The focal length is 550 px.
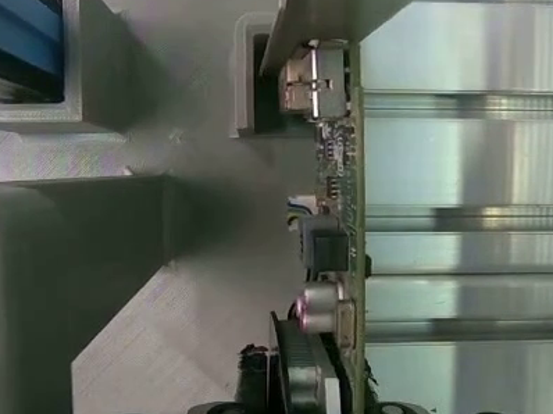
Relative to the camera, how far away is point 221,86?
0.182m

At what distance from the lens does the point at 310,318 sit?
0.121 meters

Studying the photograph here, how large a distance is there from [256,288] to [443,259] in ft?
0.221

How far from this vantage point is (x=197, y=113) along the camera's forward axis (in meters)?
0.182

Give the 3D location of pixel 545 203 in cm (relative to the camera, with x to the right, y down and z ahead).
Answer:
(9.6, -0.1, 19.4)

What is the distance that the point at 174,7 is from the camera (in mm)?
180

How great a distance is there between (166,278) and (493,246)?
0.380 ft

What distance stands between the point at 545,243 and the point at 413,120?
0.066 metres

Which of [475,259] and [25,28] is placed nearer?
[25,28]

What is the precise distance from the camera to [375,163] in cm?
19.1

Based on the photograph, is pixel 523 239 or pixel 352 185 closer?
pixel 352 185

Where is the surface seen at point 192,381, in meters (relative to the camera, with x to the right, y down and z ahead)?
(-0.029, 0.060, 0.188)

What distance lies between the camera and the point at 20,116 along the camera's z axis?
141 millimetres

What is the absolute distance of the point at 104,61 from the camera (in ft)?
0.521

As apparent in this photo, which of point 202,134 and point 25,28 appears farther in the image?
point 202,134

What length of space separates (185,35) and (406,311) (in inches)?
4.81

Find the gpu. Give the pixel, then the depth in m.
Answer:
(352, 185), 0.109 m

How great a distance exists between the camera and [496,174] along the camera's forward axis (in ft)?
0.631

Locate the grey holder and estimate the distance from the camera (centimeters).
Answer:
(181, 268), 18.5 centimeters
